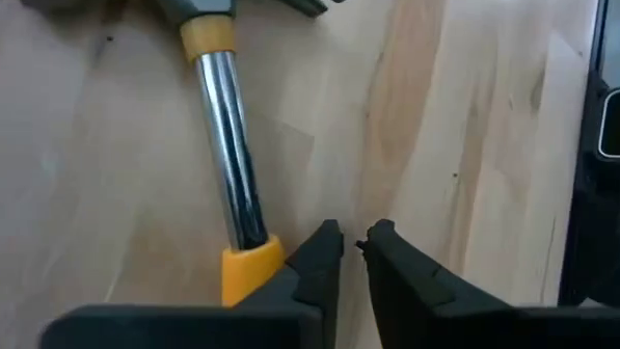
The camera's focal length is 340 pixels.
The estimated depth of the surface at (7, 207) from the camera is 70 mm.
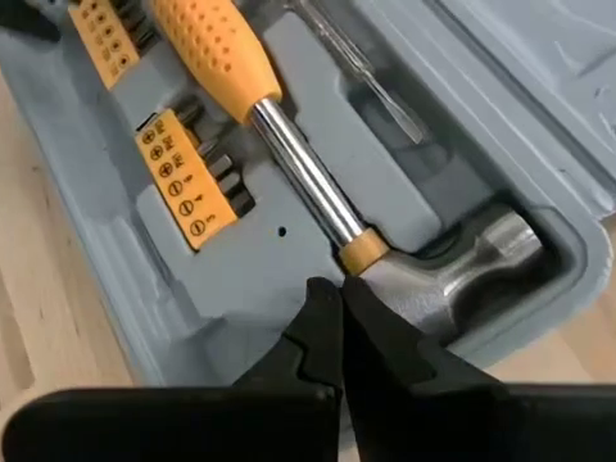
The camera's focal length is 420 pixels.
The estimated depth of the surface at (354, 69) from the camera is 123 mm.
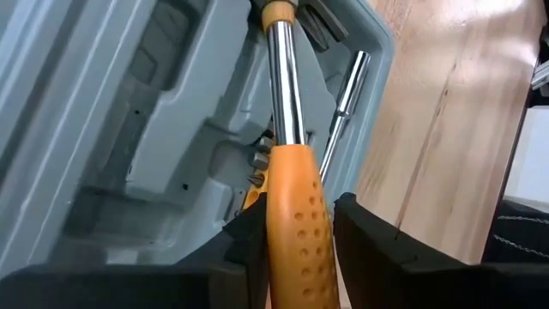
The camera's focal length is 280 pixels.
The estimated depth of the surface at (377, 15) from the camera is 141 mm.
